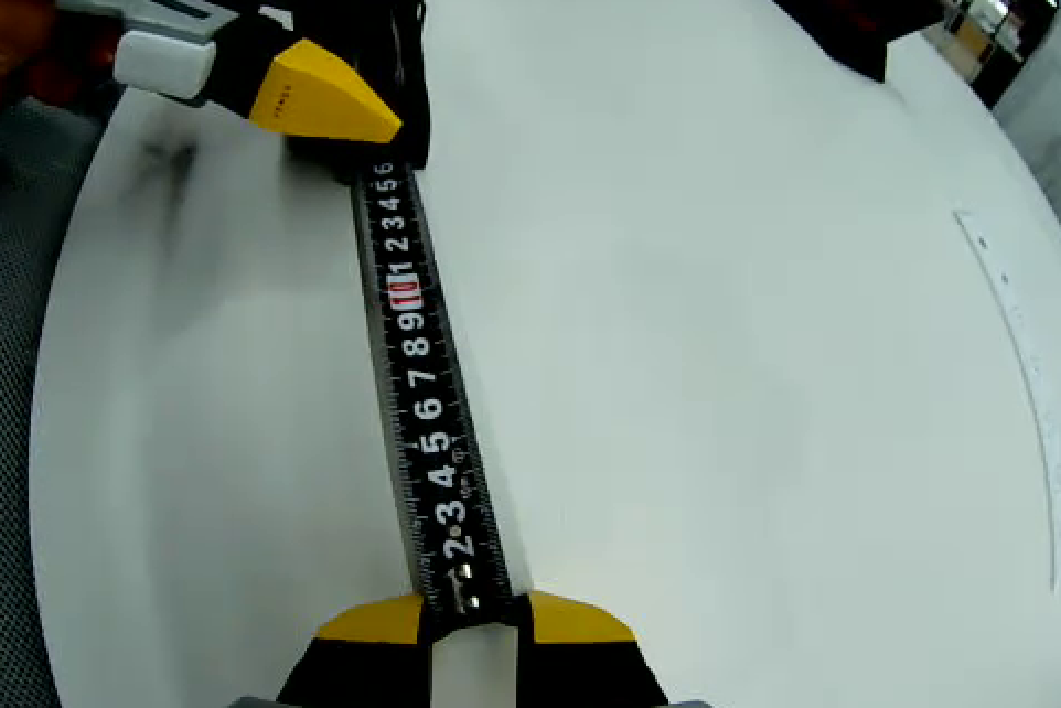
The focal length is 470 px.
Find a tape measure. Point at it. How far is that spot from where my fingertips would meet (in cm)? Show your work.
Where the fingertips would meet: at (489, 576), depth ≈ 12.5 cm
Tape measure: at (437, 468), depth ≈ 11.6 cm
Forward = object depth − fingertip depth = 11.6 − 12.5 = -0.9 cm
Right of the fingertips ≈ -1.4 cm
Down from the fingertips ≈ -3.5 cm
Distance = √(forward² + right² + down²) = √((-0.9)² + (-1.4)² + (-3.5)²) = 3.9 cm
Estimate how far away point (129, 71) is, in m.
0.095
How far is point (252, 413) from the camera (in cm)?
14.8
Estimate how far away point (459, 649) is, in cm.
12.0
